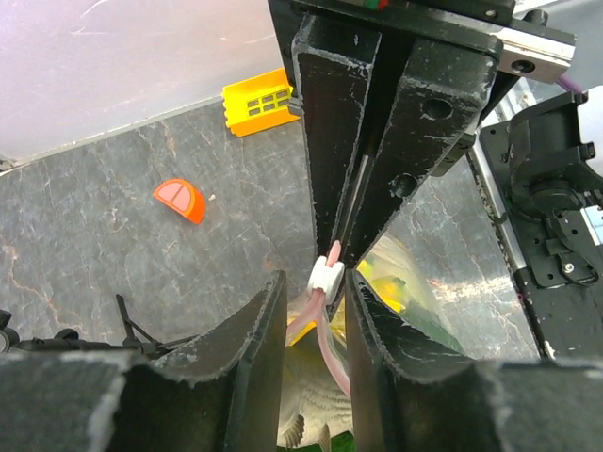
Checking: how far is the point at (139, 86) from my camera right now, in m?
about 0.605 m

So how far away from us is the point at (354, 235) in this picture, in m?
about 0.145 m

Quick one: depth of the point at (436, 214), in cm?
about 47.2 cm

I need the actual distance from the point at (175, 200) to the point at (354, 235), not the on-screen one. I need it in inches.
about 16.7 in

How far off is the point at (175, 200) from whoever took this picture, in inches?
about 20.7 in

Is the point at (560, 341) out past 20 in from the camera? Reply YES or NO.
NO

